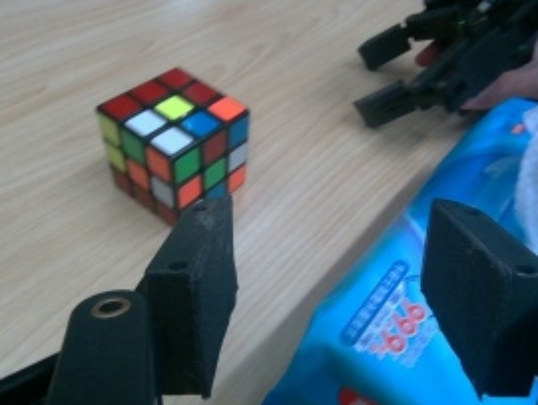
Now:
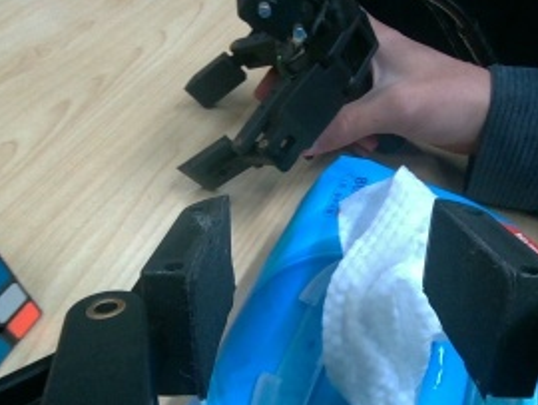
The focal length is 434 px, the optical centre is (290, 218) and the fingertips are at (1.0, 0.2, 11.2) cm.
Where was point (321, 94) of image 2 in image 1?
[496, 52]
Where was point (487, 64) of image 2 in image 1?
out of view
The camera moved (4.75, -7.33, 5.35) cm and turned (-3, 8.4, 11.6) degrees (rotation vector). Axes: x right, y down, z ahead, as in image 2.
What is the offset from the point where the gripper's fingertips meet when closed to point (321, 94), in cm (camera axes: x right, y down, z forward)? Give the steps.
In image 1: (496, 52)
Lens distortion: small
Corrected for the turn = (496, 52) rotated by (3, -8.4, -11.6) degrees = (389, 4)
Disparity in y = 4 − 94 = -90 px
Pixels from centre = 4 − 218 = -214 px
Depth = (focal length × move down − pixels from centre × move ahead) ÷ disparity = (434 × (-7.33) − (-214) × 5.35) ÷ (-90) = (-3181.22 − (-1144.9)) ÷ (-90) = -2036.32 ÷ (-90) = 22.6 cm
Right of the camera = (x − centre x) × depth ÷ focal length = (321 − 290) × 22.6 ÷ 434 = 1.6 cm
Down from the camera = (y − centre y) × depth ÷ focal length = (94 − 218) × 22.6 ÷ 434 = -6.5 cm
Offset = (right, down, depth) − fingertips = (1.6, -6.5, 22.6) − (1.0, 0.2, 11.2) = (0.6, -6.7, 11.4) cm
Would closing now pinch that exact spot? no
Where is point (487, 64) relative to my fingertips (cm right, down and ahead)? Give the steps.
In image 1: out of view, so can't triangulate
Depth ≈ 26.8 cm
Right of the camera = (x − centre x) × depth ÷ focal length = (487 − 290) × 26.8 ÷ 434 = 12.2 cm
Down from the camera = (y − centre y) × depth ÷ focal length = (64 − 218) × 26.8 ÷ 434 = -9.5 cm
Offset = (right, down, depth) − fingertips = (12.2, -9.5, 26.8) − (1.0, 0.2, 11.2) = (11.2, -9.7, 15.6) cm
Would closing now pinch that exact spot? no
